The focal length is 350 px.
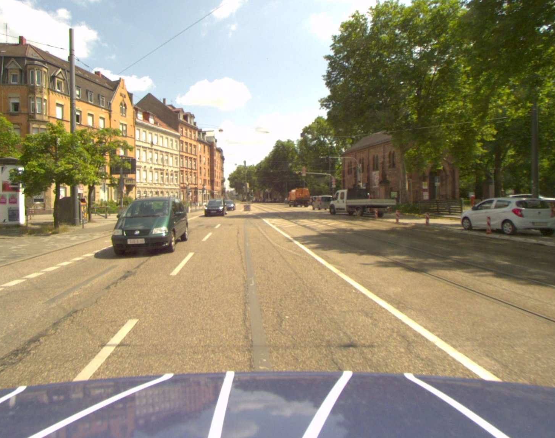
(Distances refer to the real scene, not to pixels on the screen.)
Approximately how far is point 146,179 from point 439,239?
173 ft

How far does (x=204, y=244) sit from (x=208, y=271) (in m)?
4.99

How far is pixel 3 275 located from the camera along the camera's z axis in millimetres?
7975

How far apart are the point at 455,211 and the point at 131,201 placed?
33.6 meters

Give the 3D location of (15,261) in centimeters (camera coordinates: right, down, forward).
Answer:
(-813, 132, 981)

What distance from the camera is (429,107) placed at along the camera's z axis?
2994 cm

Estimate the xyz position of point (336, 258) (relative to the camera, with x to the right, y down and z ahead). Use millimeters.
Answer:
(1512, 1046, 9866)

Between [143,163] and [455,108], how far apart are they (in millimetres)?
44769

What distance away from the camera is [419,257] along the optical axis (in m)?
10.1

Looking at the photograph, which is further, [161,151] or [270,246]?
[161,151]

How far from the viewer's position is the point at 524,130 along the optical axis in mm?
49869

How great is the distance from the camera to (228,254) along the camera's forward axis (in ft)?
35.1

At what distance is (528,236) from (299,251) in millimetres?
10848

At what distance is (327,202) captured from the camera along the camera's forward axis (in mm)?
41632

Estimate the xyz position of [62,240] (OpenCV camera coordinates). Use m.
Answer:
(-9.96, 0.99, 14.82)

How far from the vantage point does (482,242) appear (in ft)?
43.6

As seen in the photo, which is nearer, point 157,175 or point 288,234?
point 288,234

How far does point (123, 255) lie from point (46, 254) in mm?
3558

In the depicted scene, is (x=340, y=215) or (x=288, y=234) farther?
(x=340, y=215)

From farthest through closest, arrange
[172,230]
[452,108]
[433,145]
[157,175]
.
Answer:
[157,175] → [452,108] → [433,145] → [172,230]

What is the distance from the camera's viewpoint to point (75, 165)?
1624 cm

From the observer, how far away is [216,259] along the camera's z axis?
31.6 ft

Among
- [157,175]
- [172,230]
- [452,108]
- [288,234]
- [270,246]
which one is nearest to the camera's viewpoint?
[172,230]
